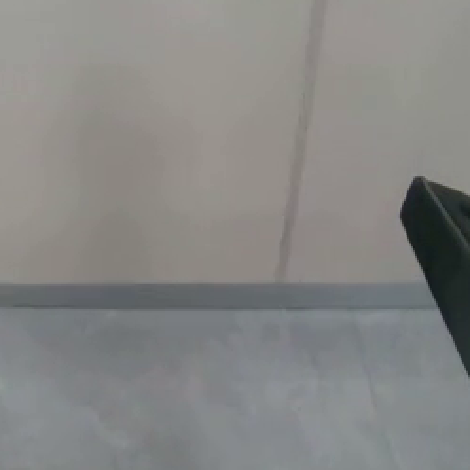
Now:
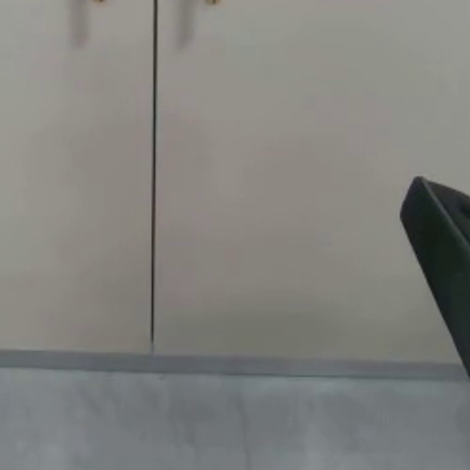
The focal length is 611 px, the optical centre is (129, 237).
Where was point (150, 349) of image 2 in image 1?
[280, 279]
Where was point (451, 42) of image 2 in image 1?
out of view
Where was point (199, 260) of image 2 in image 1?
[337, 187]
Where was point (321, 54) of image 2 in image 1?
out of view
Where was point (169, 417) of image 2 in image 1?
[291, 345]
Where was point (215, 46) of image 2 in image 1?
out of view
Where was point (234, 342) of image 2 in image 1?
[357, 268]
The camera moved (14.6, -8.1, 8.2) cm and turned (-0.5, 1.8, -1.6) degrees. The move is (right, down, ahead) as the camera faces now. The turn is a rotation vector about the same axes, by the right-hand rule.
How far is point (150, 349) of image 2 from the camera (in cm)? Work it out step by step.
In image 1: (280, 279)
Lens distortion: small
With the camera's turn undone = (280, 279) rotated by (0.5, -1.8, 1.6) degrees = (259, 277)
Shift in x = 259 - 150 = 109 px
Pixels from centre = 259 - 129 = 130 px
Depth = (focal length · move right - pixels from centre · move ahead) / shift = (611 · 14.6 - 130 · 8.2) / 109 = (8920.6 - 1066) / 109 = 7854.6 / 109 = 72.1 cm
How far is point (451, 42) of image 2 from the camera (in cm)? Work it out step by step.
In image 1: out of view, so can't triangulate
Depth ≈ 44.7 cm
